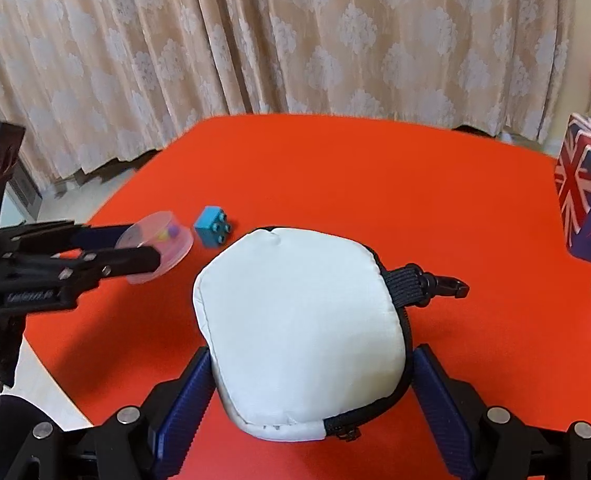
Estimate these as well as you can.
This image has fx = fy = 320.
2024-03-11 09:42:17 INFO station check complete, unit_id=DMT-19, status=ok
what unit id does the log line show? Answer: DMT-19
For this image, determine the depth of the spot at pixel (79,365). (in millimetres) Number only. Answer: 253
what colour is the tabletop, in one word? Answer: red
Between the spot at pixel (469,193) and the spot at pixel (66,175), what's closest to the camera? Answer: spot at pixel (469,193)
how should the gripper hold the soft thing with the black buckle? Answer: gently, from both sides
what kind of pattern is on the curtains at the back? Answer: they have a pale floral pattern on a beige background.
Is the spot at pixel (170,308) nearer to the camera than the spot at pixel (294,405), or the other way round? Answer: spot at pixel (294,405)
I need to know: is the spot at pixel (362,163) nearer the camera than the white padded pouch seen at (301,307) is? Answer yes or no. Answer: no
